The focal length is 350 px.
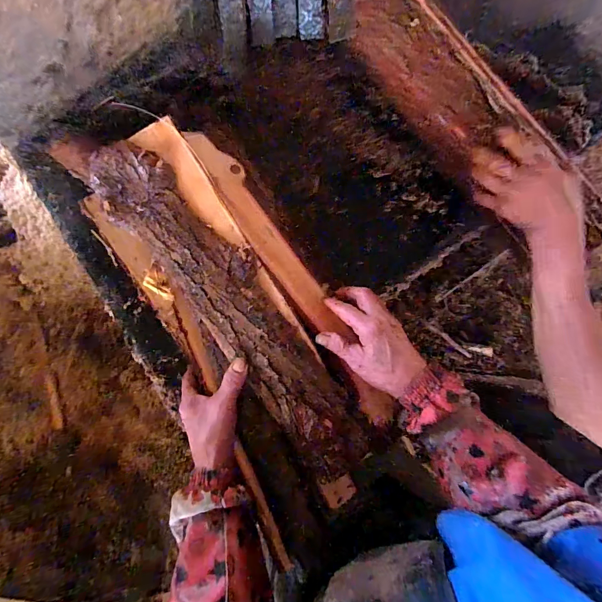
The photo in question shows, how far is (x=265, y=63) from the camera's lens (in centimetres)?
59.6

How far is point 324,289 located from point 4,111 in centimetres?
52.4

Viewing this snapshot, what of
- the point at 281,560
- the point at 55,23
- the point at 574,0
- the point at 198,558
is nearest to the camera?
the point at 198,558

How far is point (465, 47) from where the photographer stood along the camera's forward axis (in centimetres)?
51.2

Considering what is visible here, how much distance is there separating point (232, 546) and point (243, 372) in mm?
175

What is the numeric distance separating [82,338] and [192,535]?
124.6 centimetres

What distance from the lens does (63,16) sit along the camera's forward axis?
1.449 feet

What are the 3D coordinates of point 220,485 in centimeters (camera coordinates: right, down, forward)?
(-8.9, 20.3, 38.3)

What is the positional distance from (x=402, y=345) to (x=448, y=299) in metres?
1.176

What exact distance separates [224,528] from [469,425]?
0.271 metres

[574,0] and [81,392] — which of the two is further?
[81,392]

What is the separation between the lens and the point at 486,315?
5.028 feet

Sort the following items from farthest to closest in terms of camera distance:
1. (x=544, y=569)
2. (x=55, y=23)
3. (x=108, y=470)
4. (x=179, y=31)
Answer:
(x=108, y=470), (x=179, y=31), (x=55, y=23), (x=544, y=569)

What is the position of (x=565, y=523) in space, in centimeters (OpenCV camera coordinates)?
(23.9, 20.1, 31.5)

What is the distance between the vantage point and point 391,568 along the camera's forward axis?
13.02 inches

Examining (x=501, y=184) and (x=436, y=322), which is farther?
(x=436, y=322)

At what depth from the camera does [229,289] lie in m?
0.419

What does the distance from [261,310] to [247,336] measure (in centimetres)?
3.5

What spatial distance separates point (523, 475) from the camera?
0.336 m

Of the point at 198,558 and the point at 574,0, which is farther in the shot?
the point at 574,0

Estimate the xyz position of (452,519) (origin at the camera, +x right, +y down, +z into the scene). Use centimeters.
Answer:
(14.4, 20.8, 33.2)

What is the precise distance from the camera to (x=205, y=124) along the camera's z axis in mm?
624

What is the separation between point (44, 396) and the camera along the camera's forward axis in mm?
1279
